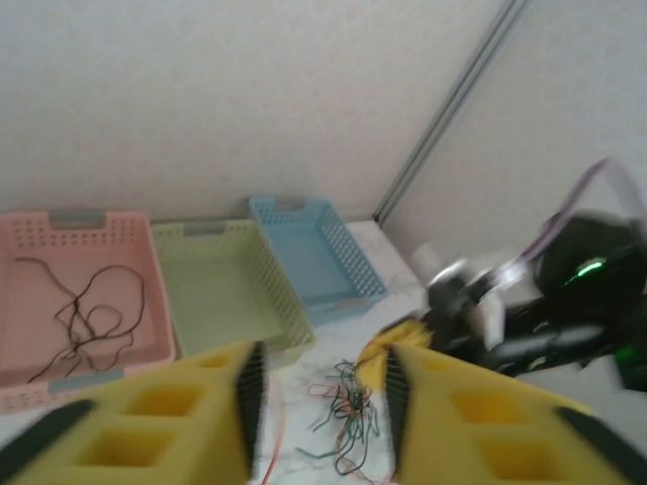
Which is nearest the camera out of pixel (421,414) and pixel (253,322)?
pixel (421,414)
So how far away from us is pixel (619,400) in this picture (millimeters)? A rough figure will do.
726mm
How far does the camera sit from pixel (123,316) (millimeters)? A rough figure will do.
627mm
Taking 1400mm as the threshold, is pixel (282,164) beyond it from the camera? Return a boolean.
false
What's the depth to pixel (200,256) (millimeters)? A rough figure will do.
773mm
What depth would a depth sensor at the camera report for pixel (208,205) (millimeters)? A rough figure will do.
820mm
